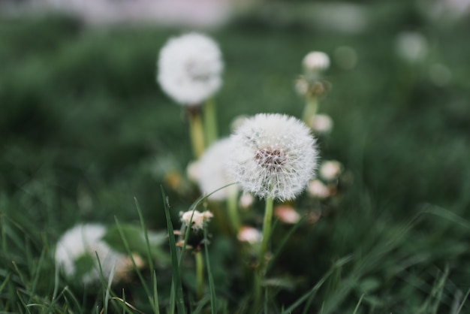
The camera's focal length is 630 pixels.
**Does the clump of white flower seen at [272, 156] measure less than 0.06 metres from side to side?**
Yep.

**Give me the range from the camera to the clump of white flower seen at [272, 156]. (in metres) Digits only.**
0.303

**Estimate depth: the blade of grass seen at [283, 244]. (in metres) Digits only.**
0.322

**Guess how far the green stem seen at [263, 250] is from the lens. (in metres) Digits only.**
0.333

